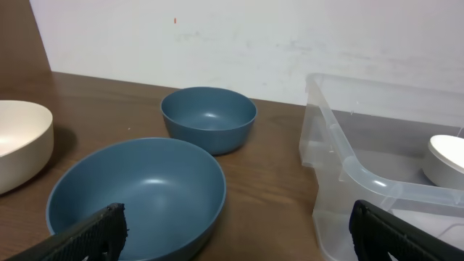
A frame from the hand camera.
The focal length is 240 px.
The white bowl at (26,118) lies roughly 15.8 in from the fingertips.
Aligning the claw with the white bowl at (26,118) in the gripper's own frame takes 12.2 in to the left and 2.5 in down.
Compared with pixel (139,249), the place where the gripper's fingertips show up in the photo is higher.
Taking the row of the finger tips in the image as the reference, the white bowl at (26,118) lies above it.
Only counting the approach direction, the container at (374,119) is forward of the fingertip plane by 12.2 in.
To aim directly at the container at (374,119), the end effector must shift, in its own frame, down.
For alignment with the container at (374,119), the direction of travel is right.
